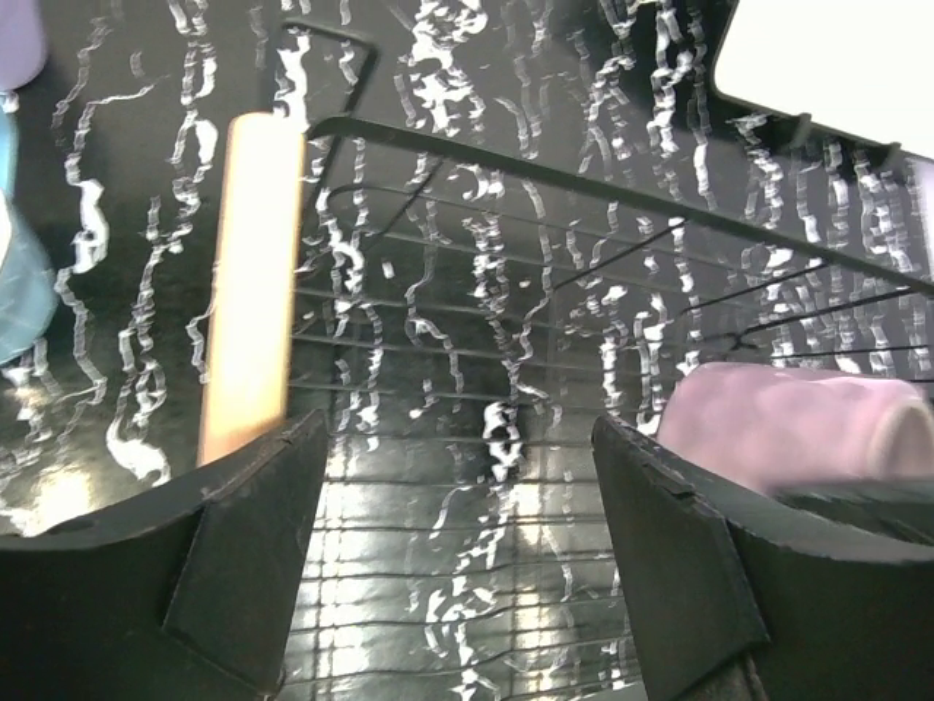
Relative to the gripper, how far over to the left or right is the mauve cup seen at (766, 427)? Right 12.0 centimetres
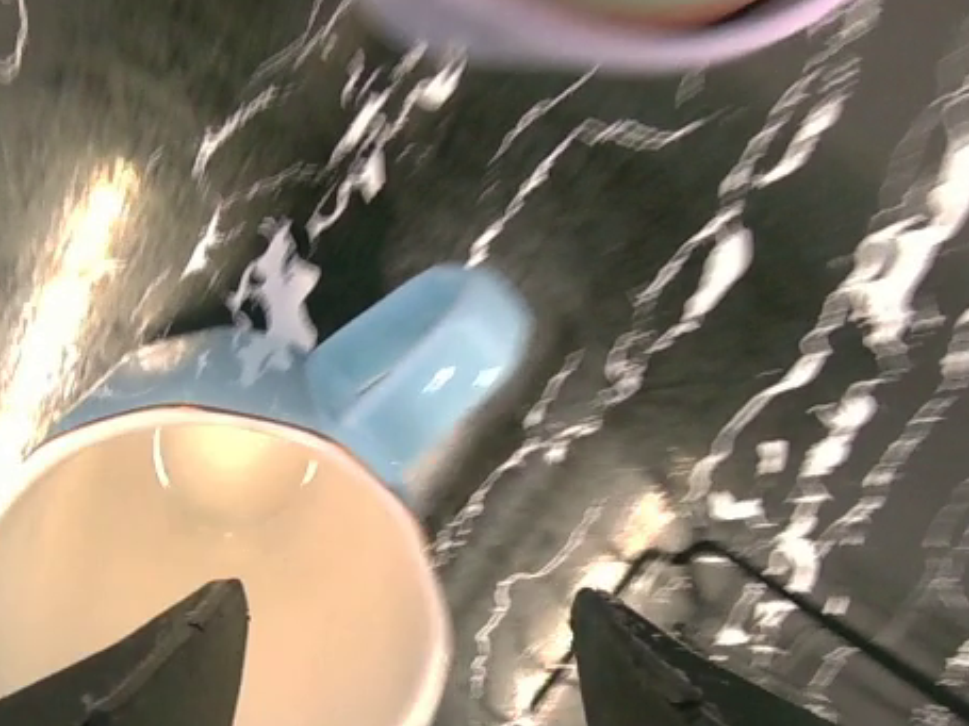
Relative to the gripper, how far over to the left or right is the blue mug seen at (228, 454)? Left 5.2 centimetres
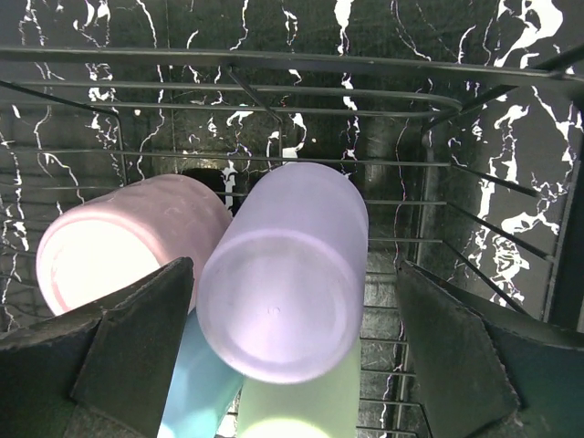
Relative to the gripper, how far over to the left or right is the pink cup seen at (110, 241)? Left 8.9 centimetres
